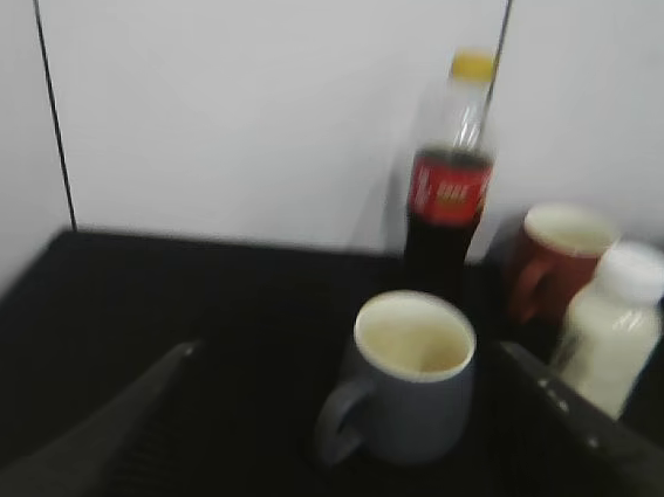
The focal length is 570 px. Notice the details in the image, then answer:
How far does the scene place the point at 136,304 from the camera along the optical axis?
0.477 m

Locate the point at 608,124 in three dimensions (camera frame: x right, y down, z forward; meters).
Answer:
(0.248, -0.112, 0.519)

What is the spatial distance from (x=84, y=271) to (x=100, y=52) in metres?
0.189

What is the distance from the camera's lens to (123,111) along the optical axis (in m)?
0.513

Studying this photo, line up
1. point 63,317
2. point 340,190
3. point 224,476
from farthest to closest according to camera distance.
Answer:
point 340,190 > point 63,317 > point 224,476

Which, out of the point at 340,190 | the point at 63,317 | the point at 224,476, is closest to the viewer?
the point at 224,476

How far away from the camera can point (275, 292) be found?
1.663 ft

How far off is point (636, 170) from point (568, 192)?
0.062m

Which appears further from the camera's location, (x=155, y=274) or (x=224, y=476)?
(x=155, y=274)

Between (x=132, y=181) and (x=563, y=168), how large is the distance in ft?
1.338

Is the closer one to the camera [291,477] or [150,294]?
[291,477]

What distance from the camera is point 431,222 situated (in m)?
0.448

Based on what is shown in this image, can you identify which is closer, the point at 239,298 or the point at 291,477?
the point at 291,477

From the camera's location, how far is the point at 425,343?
1.295 feet

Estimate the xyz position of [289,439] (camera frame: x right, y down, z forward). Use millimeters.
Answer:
(-27, 124, 379)

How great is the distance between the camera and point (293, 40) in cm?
47.9

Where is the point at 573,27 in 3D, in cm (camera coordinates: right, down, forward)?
(19.9, -18.3, 47.4)

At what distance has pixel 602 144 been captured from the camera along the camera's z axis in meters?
0.529

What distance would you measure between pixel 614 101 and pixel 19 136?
53.1 cm

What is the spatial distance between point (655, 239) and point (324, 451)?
0.415 m

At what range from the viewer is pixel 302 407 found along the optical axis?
40.2 cm

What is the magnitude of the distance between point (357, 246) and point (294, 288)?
0.101 meters

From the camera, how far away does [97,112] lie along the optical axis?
514 mm
